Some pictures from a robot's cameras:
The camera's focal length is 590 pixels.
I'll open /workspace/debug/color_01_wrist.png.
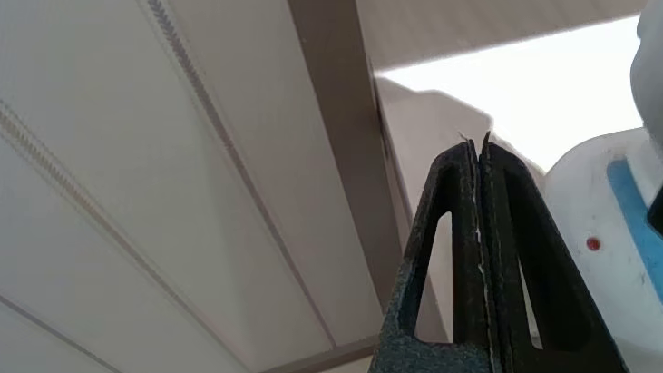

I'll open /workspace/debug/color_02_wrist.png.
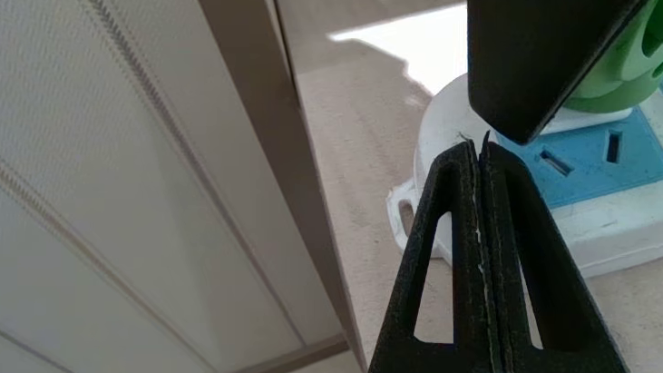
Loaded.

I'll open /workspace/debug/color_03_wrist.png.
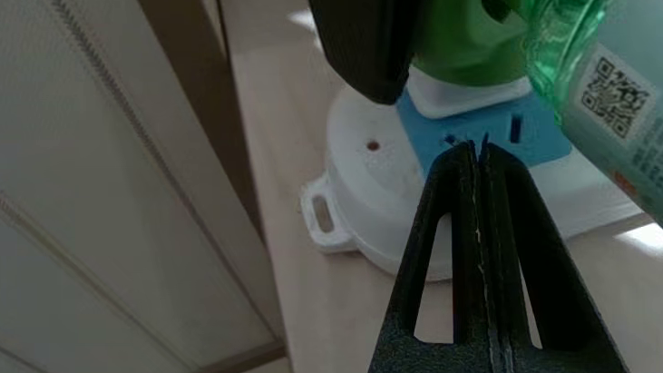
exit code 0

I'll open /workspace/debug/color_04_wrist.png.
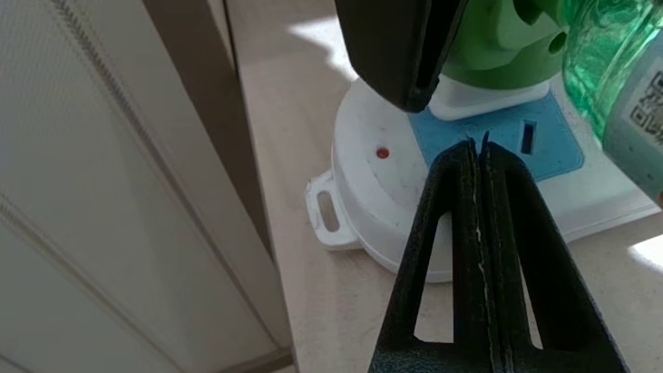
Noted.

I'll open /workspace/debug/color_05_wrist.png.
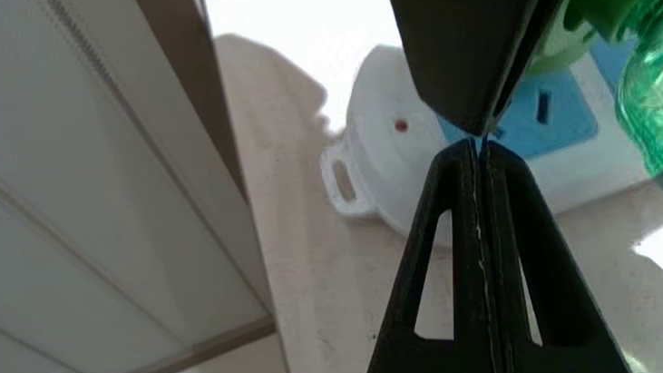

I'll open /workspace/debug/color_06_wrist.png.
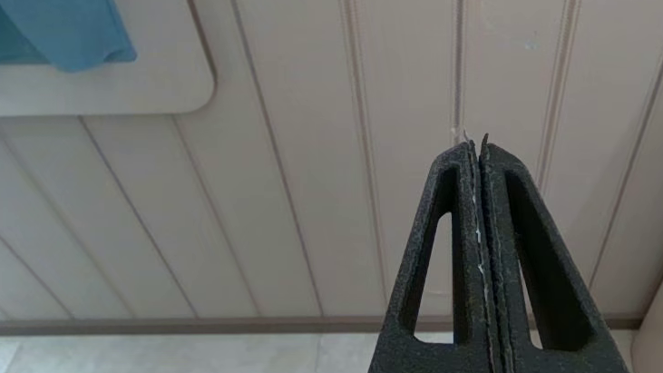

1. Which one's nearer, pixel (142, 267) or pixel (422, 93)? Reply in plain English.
Of pixel (142, 267) and pixel (422, 93), the lower depth value goes to pixel (422, 93).
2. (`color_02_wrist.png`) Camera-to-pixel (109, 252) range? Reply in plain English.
The scene depth at pixel (109, 252) is 57.5 cm.
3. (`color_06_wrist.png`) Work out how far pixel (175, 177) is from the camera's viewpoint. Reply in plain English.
The scene depth at pixel (175, 177) is 89.5 cm.
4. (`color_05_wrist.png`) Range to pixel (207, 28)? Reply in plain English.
Seen from the camera, pixel (207, 28) lies at a depth of 22.5 cm.
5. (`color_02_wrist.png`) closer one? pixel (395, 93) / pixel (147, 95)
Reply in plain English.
Checking pixel (395, 93) against pixel (147, 95), the one with less depth is pixel (395, 93).
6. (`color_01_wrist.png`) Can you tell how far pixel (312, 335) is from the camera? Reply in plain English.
Pixel (312, 335) appears at a camera distance of 79.0 cm.
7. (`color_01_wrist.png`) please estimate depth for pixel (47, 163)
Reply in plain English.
Pixel (47, 163) is at a depth of 45.5 cm.
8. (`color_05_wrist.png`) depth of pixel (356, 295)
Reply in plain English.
The camera sees pixel (356, 295) at a depth of 16.2 cm.
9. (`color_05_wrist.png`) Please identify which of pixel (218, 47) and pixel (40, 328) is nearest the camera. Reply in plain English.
Pixel (218, 47) and pixel (40, 328) differ in depth, and the closer of them is pixel (218, 47).
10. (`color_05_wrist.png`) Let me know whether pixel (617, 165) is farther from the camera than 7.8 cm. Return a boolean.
true
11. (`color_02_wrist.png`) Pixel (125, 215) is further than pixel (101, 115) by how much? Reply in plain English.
Relative to pixel (101, 115), pixel (125, 215) is further back by 8.7 cm.
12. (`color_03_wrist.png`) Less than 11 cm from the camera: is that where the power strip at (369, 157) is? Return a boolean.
false
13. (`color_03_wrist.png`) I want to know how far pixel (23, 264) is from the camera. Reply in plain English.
By my estimate, pixel (23, 264) is 57.7 cm from the camera.
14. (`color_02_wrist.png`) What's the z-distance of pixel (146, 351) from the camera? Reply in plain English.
From where the picture was taken, pixel (146, 351) is about 73.3 cm away.
